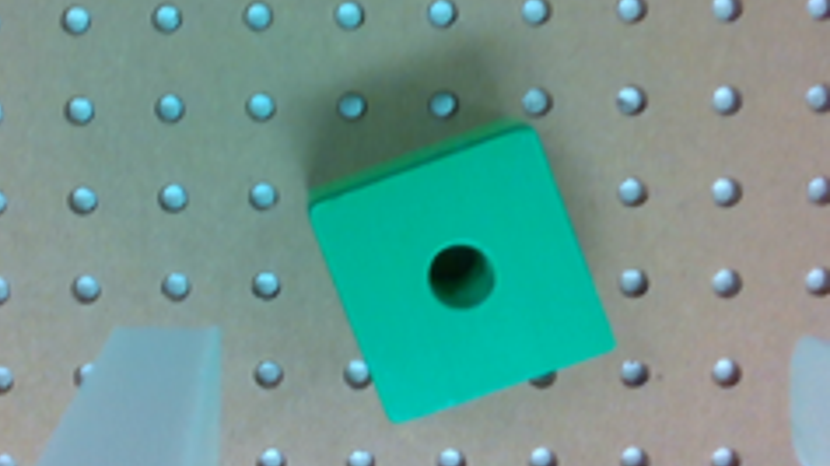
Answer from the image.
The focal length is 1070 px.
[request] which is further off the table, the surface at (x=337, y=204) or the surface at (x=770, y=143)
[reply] Of the surface at (x=337, y=204) and the surface at (x=770, y=143), the surface at (x=337, y=204) is higher.
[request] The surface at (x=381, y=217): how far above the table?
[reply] Relative to the table, the height of the surface at (x=381, y=217) is 3.1 cm.
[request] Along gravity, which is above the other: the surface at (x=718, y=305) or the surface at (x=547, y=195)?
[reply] Of the surface at (x=718, y=305) and the surface at (x=547, y=195), the surface at (x=547, y=195) is higher.
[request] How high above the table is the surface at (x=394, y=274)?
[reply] The surface at (x=394, y=274) is 3.1 cm above the table.
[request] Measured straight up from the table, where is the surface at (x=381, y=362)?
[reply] Relative to the table, the height of the surface at (x=381, y=362) is 3.1 cm.
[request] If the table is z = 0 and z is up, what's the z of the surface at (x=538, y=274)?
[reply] Relative to the table, the height of the surface at (x=538, y=274) is 3.1 cm.
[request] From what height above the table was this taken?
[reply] The camera is 29.5 cm above the table.
